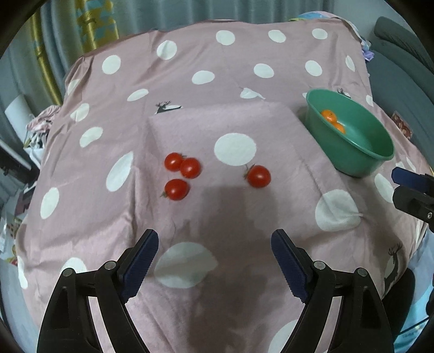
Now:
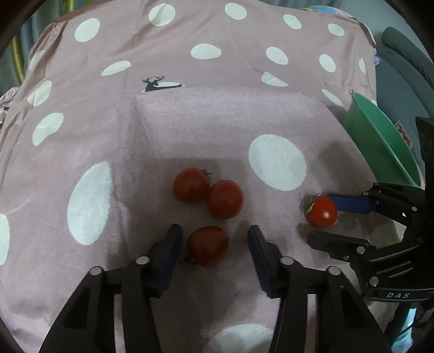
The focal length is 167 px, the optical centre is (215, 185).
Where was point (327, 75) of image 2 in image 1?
[313, 79]
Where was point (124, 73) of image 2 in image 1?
[143, 100]
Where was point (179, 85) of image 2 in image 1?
[179, 107]
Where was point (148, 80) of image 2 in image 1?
[159, 105]
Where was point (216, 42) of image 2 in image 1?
[211, 68]
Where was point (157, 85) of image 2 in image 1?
[165, 108]
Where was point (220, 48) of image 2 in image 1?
[213, 72]
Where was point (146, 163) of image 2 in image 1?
[152, 151]
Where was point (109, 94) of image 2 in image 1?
[134, 115]
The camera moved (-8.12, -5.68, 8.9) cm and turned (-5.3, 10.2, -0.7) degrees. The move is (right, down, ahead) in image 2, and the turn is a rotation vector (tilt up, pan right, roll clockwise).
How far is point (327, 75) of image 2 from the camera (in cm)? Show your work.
Match in image 1: (313, 79)
Lens distortion: too large to triangulate
Depth by eye ≈ 34.5 cm
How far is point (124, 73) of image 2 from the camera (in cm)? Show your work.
Match in image 1: (143, 100)
Lens distortion: too large to triangulate
Depth by eye ≈ 22.9 cm
